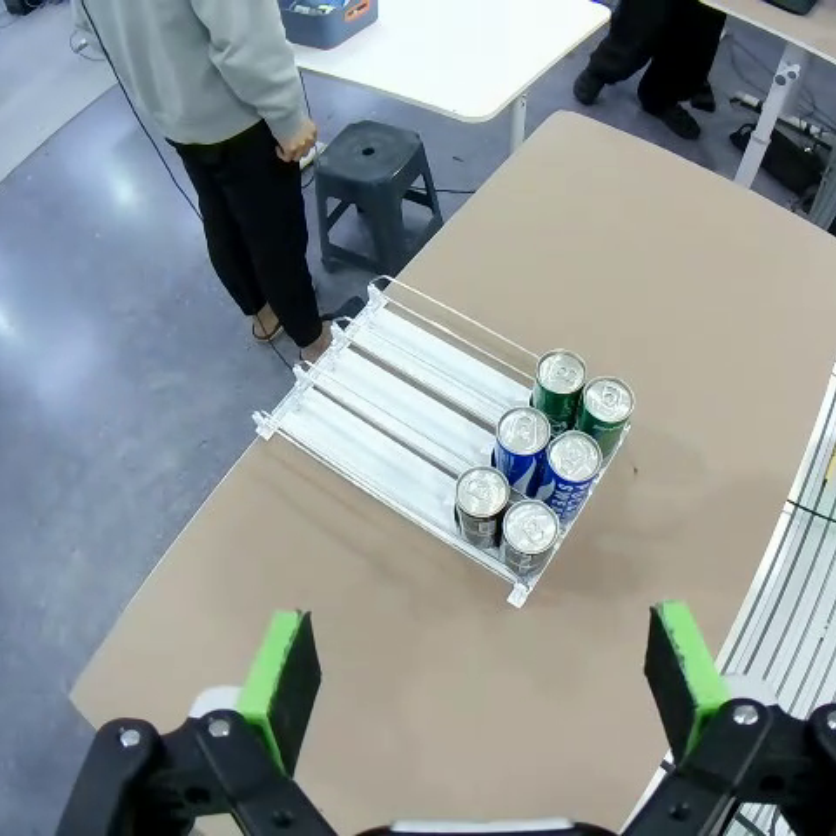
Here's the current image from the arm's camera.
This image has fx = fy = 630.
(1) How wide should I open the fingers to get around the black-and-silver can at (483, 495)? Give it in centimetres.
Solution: 4.7 centimetres
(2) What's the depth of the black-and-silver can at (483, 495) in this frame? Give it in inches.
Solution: 22.9 inches
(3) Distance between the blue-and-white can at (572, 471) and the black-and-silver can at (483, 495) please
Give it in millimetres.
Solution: 86 millimetres
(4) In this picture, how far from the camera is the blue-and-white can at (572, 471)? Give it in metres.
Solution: 0.575 metres
